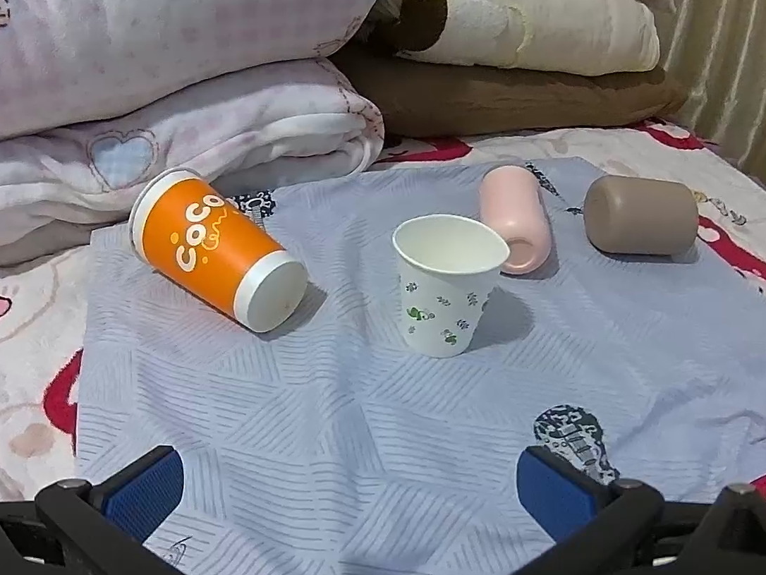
| breadth of the orange paper cup at pixel [215, 248] | 3 inches |
| est. distance the white floral paper cup at pixel [446, 295] to the orange paper cup at pixel [215, 248] | 6 inches |
| depth of the orange paper cup at pixel [215, 248] | 14 inches |
| the white floral paper cup at pixel [446, 295] long side | 4 inches |
